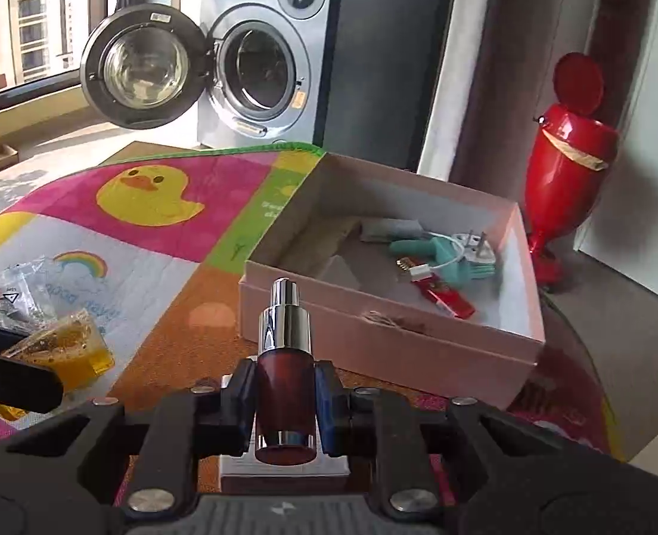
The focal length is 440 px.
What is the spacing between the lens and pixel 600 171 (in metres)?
1.053

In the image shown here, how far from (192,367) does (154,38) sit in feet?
5.277

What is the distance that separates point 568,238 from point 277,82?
128.3 centimetres

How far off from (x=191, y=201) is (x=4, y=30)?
2.085m

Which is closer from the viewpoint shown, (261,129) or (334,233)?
(334,233)

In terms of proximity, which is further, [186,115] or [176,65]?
[186,115]

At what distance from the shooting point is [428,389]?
29.7 centimetres

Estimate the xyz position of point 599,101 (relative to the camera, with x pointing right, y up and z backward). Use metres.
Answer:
(0.872, 0.515, -1.150)

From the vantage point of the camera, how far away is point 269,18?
1344mm

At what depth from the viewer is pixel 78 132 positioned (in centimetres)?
189.1

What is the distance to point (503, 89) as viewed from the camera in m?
1.291

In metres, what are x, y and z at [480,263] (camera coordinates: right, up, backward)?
(0.140, 0.004, -0.392)

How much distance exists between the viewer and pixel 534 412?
29.2cm

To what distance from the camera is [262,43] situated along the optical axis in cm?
149.7

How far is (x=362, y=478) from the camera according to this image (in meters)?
0.231

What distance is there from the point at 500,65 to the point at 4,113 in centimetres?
209.5

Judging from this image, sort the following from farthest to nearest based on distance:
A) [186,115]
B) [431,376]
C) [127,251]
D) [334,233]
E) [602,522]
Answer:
1. [186,115]
2. [334,233]
3. [127,251]
4. [431,376]
5. [602,522]

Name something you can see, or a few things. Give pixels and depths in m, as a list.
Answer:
- red spray bottle [284,375]: 0.120 m
